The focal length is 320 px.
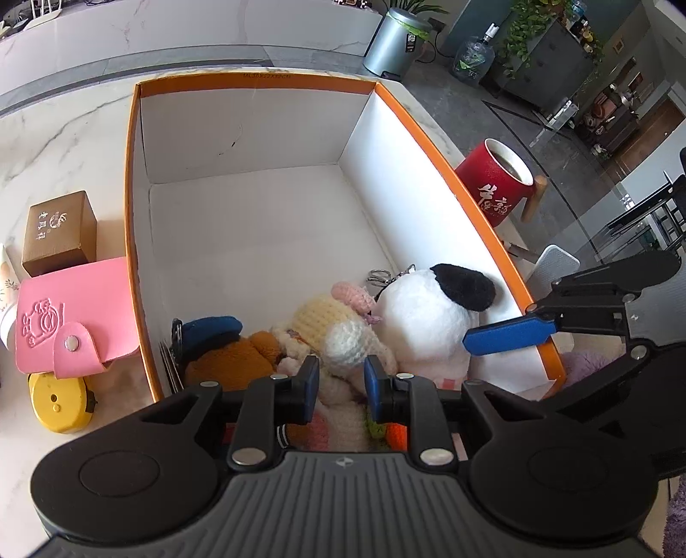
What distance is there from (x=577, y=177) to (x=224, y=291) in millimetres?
2955

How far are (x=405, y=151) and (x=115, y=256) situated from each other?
0.853 feet

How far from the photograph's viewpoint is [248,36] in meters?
1.170

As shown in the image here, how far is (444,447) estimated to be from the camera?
6.2 centimetres

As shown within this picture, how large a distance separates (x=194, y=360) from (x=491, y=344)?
0.170 metres

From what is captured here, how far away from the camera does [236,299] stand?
0.780 feet

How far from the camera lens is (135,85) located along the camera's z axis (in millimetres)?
154

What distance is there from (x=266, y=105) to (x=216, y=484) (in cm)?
26.6

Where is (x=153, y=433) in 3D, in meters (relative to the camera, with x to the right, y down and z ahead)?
(-0.045, 0.035, 0.060)

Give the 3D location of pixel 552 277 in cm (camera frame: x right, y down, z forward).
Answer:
(22.6, -1.1, 29.5)

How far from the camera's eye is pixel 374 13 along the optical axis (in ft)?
4.150

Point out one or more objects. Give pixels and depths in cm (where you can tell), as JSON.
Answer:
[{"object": "brown cube box", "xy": [60, 232]}, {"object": "pink snap wallet", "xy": [70, 313], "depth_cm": 14.7}, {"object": "red mug", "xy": [497, 187], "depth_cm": 33.1}]

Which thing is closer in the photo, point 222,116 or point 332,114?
point 222,116

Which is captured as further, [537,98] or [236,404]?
[537,98]

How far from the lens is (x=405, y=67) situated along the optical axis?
1.403 meters

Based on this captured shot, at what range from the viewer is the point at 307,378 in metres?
0.116

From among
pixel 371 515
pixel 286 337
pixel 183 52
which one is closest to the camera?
pixel 371 515

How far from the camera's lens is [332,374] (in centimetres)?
17.3
